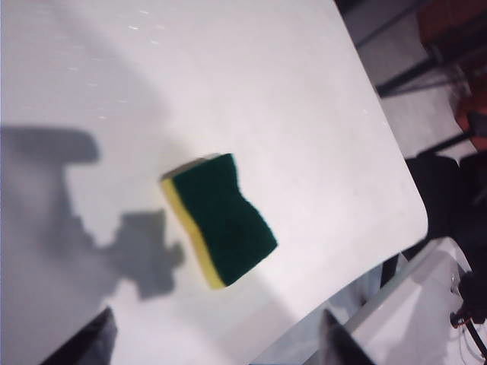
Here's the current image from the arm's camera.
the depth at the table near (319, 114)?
45.7 centimeters
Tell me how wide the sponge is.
6.4 centimeters
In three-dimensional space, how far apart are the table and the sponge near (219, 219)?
23.3 centimeters
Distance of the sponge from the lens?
29.8 centimeters
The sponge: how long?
11.2 centimeters
